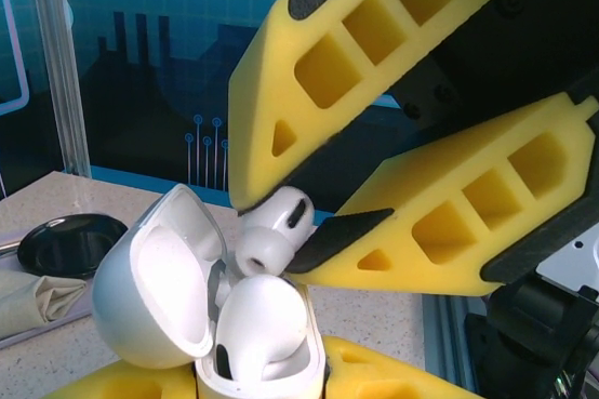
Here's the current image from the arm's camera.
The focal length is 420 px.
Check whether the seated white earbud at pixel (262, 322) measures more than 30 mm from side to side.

No

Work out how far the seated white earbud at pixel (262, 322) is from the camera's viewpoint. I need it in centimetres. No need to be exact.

7 cm

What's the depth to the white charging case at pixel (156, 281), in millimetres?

71 mm

